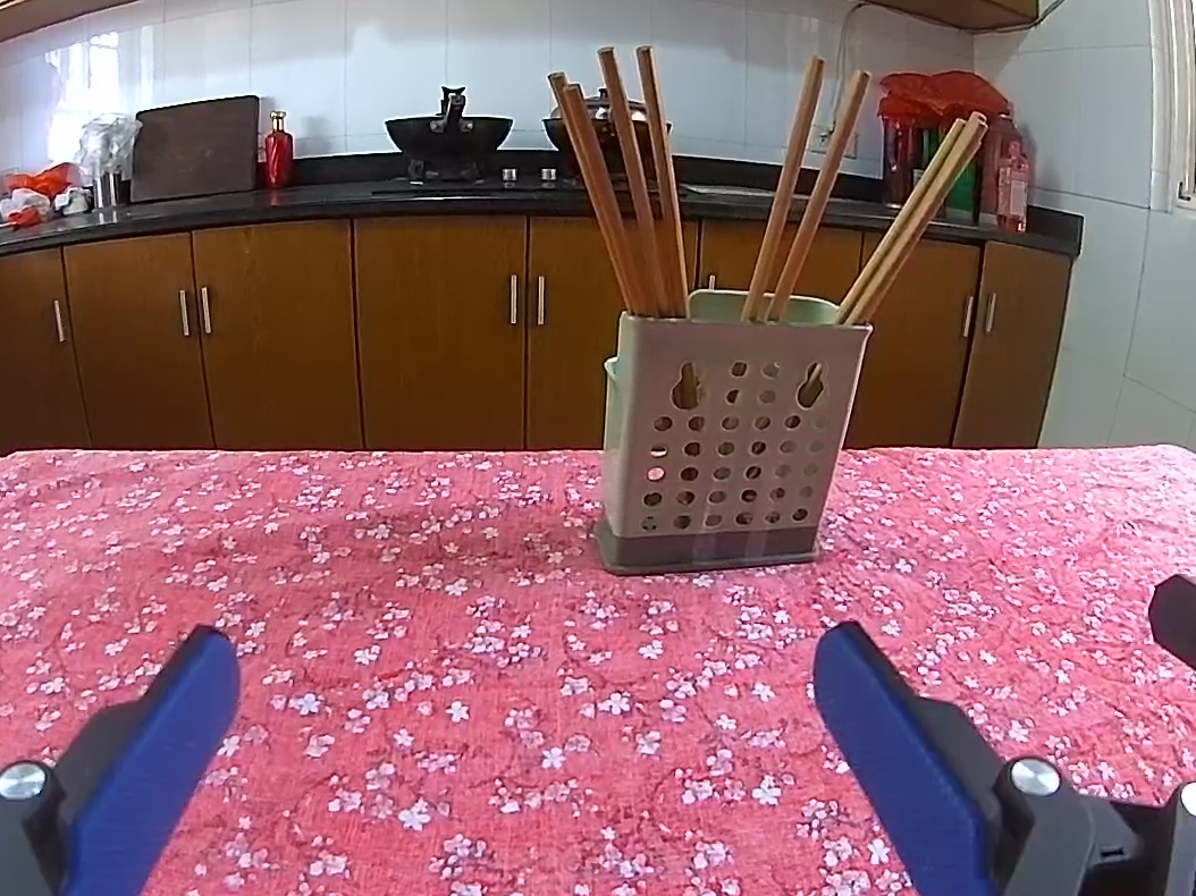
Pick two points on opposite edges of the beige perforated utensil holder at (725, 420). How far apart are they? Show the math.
Real size ≈ 15.2 cm
Edges: (724, 566), (741, 292)
Apparent size = √((741 − 724)² + (566 − 292)²) = 275 px
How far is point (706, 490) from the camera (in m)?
0.356
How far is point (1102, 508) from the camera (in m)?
0.428
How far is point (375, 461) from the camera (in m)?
0.492
